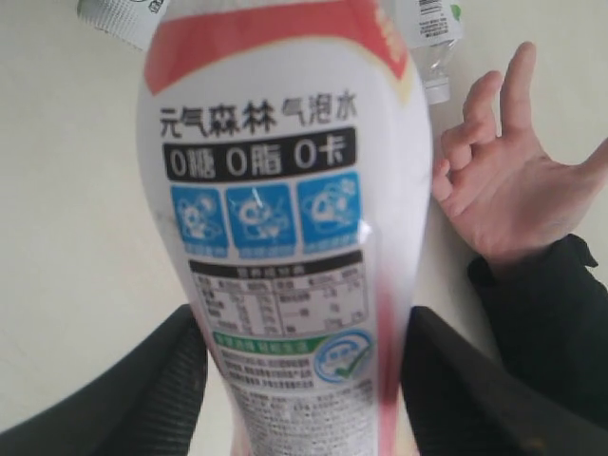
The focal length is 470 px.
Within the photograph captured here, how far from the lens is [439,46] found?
0.33 m

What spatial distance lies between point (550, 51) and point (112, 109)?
0.41m

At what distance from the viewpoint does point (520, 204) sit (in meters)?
0.36

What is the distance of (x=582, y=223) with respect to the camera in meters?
0.49

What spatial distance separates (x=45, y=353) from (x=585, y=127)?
0.52 m

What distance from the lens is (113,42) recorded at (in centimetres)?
28.1

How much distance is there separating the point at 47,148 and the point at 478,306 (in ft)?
1.20

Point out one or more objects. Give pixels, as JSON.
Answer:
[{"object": "red-and-white bottle", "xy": [286, 190]}]

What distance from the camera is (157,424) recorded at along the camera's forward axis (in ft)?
0.28

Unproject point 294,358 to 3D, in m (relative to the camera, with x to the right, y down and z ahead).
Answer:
(-0.002, 0.027, 0.085)

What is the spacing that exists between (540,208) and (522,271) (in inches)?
2.24

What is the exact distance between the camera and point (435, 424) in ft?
0.30

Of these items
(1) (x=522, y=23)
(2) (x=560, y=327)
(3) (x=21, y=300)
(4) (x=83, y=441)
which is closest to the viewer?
(4) (x=83, y=441)

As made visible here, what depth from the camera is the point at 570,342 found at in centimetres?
37.3

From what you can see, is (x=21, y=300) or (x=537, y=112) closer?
(x=21, y=300)

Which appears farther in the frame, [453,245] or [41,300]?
[453,245]

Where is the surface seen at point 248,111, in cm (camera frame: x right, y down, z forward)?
(-0.8, -1.4, 6.7)

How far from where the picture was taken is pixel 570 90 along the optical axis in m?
0.48
